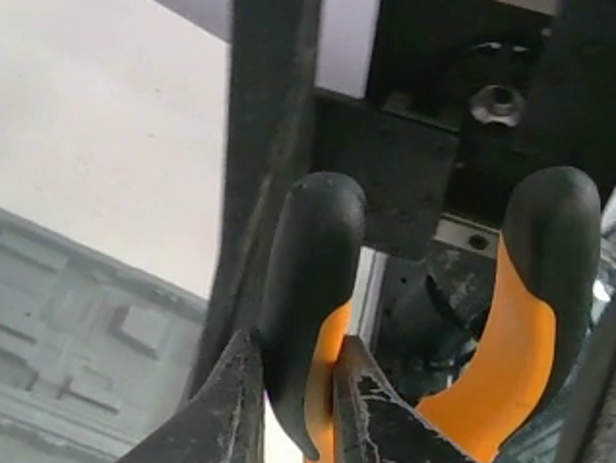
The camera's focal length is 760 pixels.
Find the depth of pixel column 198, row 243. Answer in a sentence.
The depth of pixel column 198, row 243 is 582 mm.

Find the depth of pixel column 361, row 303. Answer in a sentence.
The depth of pixel column 361, row 303 is 637 mm.

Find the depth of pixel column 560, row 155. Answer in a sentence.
The depth of pixel column 560, row 155 is 188 mm.

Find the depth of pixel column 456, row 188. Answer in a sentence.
The depth of pixel column 456, row 188 is 224 mm.

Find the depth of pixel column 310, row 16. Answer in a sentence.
The depth of pixel column 310, row 16 is 174 mm.

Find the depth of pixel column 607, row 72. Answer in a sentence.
The depth of pixel column 607, row 72 is 172 mm.

